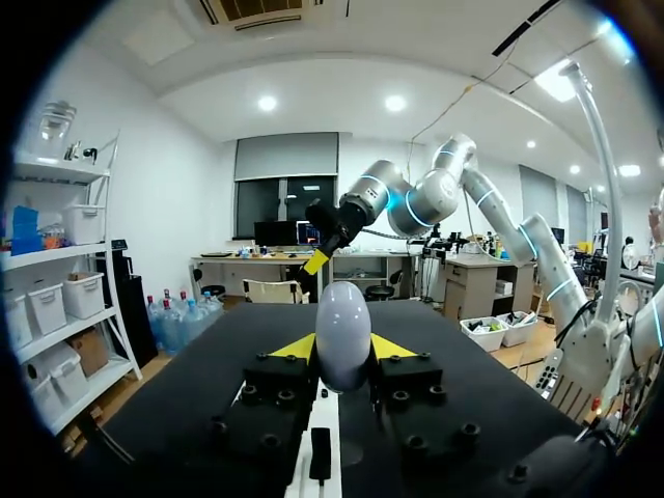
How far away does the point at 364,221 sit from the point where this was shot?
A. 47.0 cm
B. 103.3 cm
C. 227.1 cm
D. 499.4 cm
A. 47.0 cm
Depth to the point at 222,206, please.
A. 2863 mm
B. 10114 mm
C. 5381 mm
A. 2863 mm
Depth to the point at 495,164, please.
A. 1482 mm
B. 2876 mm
B. 2876 mm
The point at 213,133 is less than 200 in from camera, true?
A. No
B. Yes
B. Yes
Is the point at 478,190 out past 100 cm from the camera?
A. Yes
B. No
B. No
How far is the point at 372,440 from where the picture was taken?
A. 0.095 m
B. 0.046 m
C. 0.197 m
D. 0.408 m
C. 0.197 m
